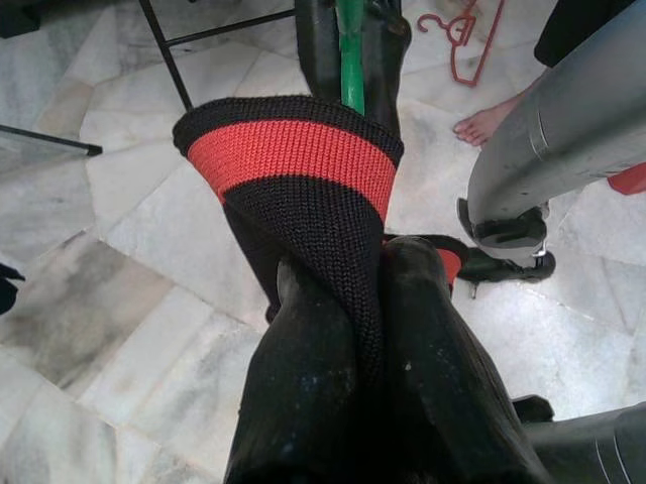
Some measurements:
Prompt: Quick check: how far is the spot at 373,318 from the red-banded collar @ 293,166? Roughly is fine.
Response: Straight line: 0.03 m.

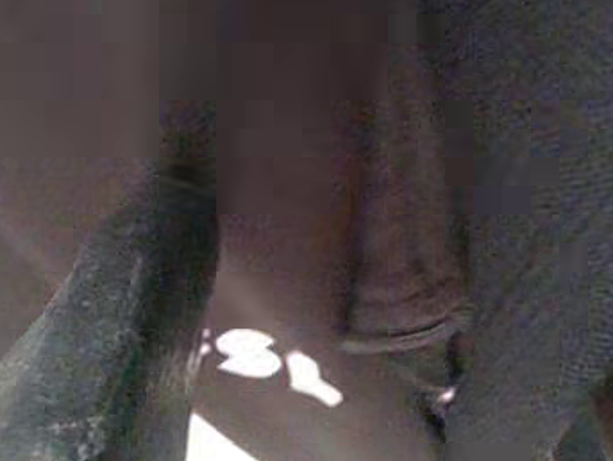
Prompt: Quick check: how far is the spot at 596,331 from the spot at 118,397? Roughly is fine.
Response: Straight line: 0.04 m.

